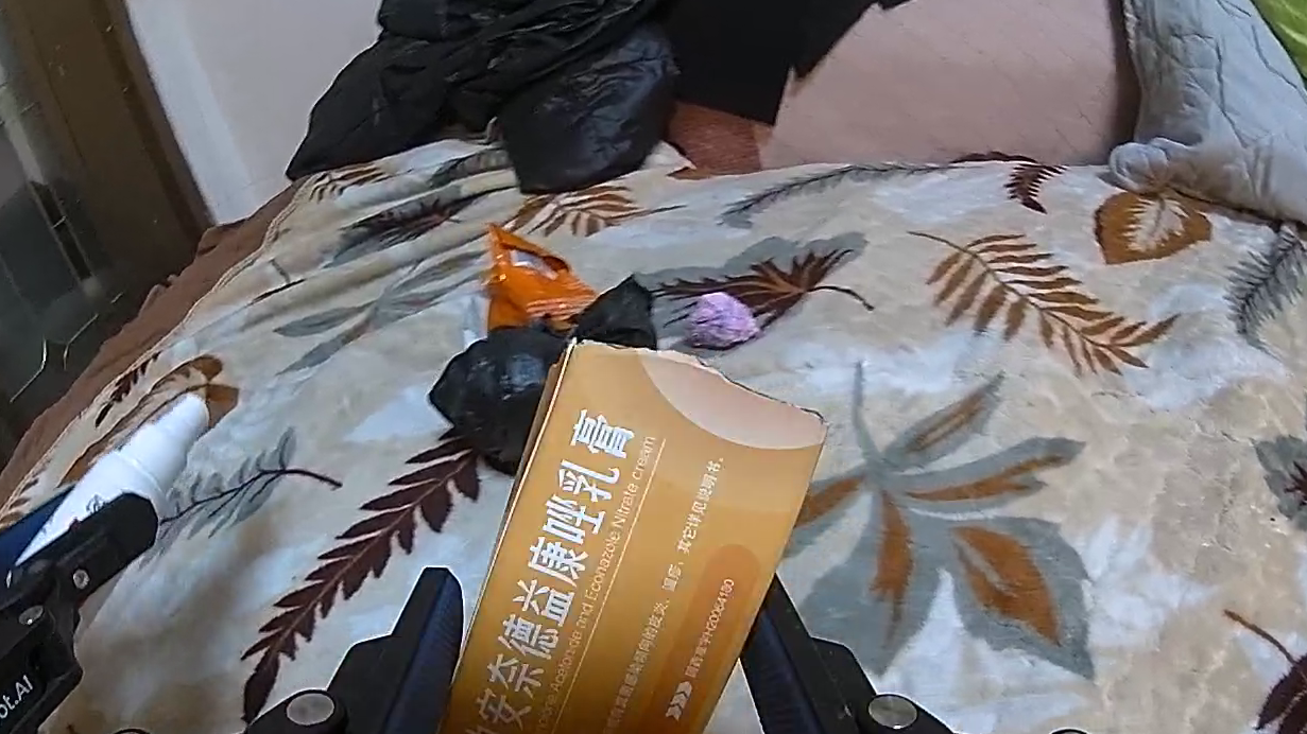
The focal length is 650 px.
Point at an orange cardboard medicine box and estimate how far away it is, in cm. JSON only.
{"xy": [661, 478], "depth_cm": 10.6}
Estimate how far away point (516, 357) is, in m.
0.25
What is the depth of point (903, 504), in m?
0.22
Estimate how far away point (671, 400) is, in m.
0.11
